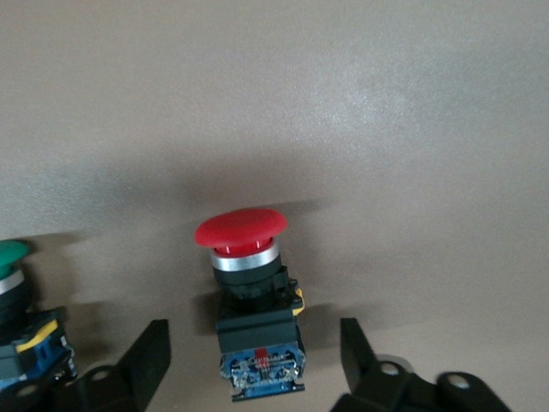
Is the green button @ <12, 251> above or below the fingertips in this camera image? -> Above.
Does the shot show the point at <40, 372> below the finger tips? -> Yes.
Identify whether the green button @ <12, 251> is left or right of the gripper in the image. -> Left.
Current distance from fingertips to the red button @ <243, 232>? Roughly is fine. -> Approx. 6 centimetres.
